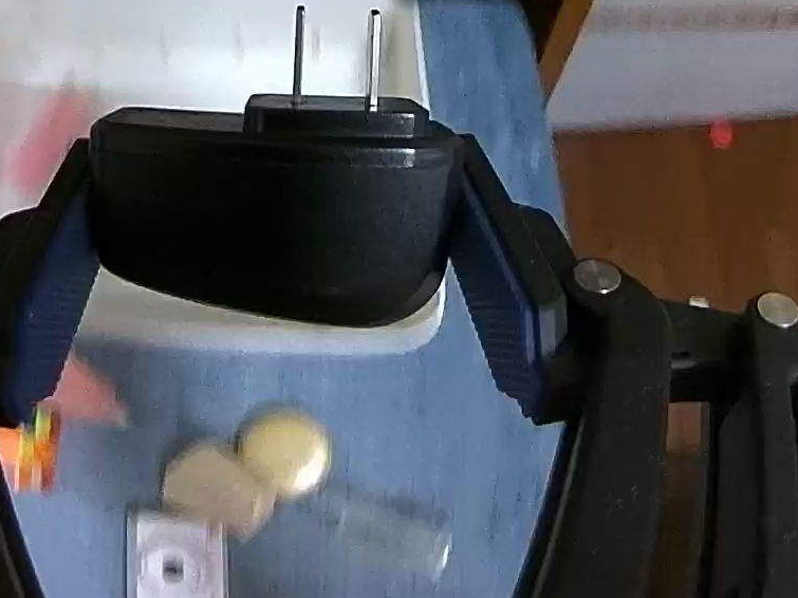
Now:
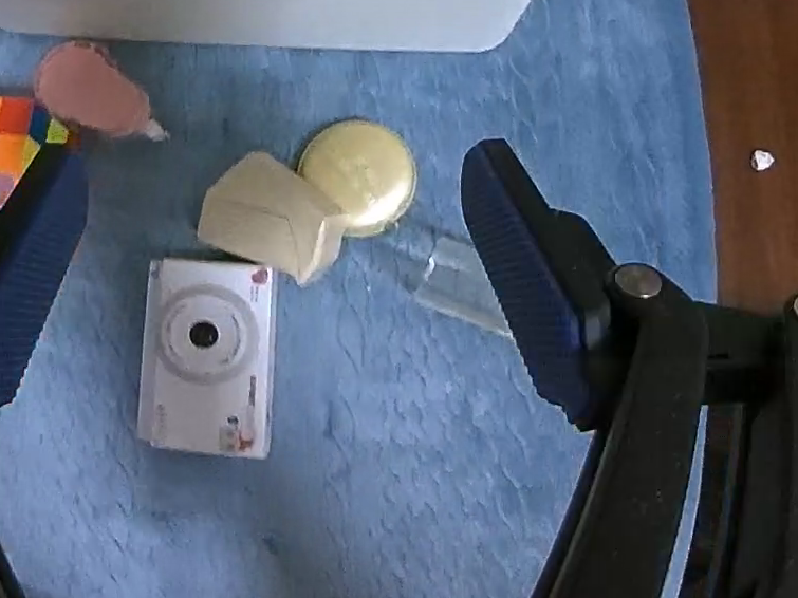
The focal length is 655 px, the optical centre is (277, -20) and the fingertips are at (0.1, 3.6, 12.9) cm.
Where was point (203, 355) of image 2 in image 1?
[174, 586]
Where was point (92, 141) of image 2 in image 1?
[71, 424]
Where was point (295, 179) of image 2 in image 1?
[235, 462]
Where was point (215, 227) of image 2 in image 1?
[175, 496]
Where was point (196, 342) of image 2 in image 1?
[167, 577]
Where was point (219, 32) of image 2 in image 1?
[168, 345]
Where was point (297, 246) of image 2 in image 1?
[240, 506]
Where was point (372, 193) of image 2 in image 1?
[297, 463]
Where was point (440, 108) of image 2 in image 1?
[353, 394]
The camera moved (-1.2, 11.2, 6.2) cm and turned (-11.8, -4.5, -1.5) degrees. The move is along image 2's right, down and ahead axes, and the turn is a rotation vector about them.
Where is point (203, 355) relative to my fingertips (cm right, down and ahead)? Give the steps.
Same point in image 1: (174, 586)
Lens distortion: too large to triangulate
Estimated depth ≈ 23.8 cm
Right of the camera ≈ -3.1 cm
Down from the camera ≈ 15.5 cm
Offset = (right, down, depth) − fingertips = (-3.1, 15.5, 23.8) − (0.1, 3.6, 12.9) = (-3.2, 11.9, 10.9) cm
If I closed now, would that point be between the fingertips? no
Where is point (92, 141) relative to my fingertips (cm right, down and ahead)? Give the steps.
Same point in image 1: (71, 424)
Lens distortion: too large to triangulate
Estimated depth ≈ 31.8 cm
Right of the camera ≈ -9.5 cm
Down from the camera ≈ 8.2 cm
Offset = (right, down, depth) − fingertips = (-9.5, 8.2, 31.8) − (0.1, 3.6, 12.9) = (-9.6, 4.6, 18.9) cm
If I closed now, would that point be between the fingertips? no
